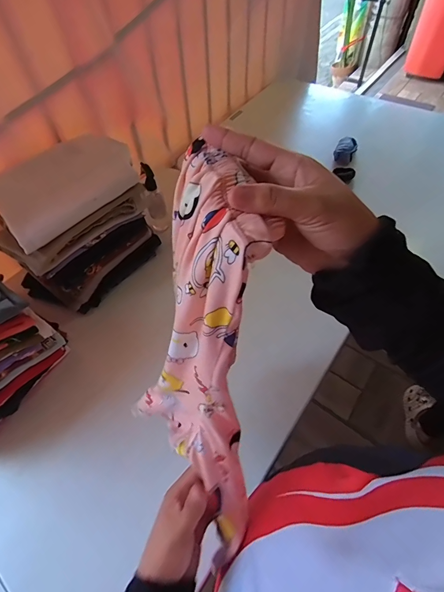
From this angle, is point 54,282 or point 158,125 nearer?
point 54,282

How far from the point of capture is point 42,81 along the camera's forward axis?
2.109ft

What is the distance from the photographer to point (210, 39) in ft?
3.22

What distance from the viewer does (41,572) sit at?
0.54m

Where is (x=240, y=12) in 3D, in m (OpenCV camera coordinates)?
(0.059, -0.934, 1.021)

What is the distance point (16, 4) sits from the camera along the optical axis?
54.3 centimetres

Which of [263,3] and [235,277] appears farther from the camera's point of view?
[263,3]

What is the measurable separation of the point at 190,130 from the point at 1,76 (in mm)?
641

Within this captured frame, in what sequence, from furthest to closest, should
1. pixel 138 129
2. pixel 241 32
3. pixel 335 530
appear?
pixel 241 32, pixel 138 129, pixel 335 530

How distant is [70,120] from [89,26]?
7.82 inches

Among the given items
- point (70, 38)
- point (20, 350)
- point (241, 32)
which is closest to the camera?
point (20, 350)

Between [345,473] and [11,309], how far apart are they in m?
0.52

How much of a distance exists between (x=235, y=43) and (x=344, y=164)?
569 mm

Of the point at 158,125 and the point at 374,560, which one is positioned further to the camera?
the point at 158,125

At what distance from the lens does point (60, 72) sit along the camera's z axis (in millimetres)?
659

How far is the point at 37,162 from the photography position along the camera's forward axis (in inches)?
25.89

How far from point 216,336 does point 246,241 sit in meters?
0.09

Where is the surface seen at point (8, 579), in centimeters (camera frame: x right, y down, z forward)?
(-32.5, 42.6, 51.2)

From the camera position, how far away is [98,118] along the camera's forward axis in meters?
0.79

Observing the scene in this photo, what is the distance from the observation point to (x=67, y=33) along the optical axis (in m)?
0.63

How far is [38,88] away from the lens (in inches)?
25.31

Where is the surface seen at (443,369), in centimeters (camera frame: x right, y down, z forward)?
(19.2, 6.3, 30.3)

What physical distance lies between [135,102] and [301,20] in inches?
35.90
